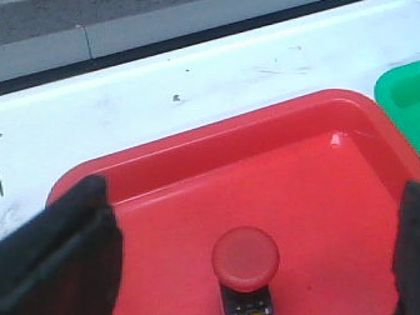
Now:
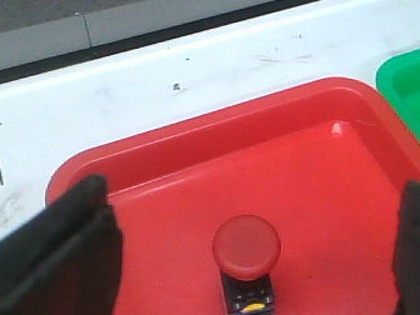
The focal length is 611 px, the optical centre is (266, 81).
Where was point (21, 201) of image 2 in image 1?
[22, 212]
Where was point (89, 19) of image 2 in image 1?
[90, 31]
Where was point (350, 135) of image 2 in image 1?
[349, 146]
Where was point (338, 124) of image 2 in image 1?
[337, 135]
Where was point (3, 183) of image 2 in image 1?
[3, 194]
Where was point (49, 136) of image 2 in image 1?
[49, 148]
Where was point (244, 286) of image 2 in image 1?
[243, 298]
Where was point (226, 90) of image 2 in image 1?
[226, 101]
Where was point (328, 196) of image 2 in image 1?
[327, 207]
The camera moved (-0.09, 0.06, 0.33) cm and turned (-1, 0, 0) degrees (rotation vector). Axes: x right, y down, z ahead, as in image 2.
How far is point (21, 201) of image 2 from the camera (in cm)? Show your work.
Same point in image 1: (22, 212)
Lens distortion: small
Without the rotation = (22, 212) rotated by (1, 0, 0) degrees = (23, 201)
Shift in x = 23 - 21 = 2 px, too small to triangulate
Estimated depth: about 44.9 cm
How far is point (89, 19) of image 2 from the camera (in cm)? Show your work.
Same point in image 1: (90, 31)
Lens distortion: small
Without the rotation = (90, 31) rotated by (1, 0, 0) degrees = (90, 20)
Shift in x = 90 - 89 = 1 px, too small to triangulate
Estimated depth: about 53.0 cm
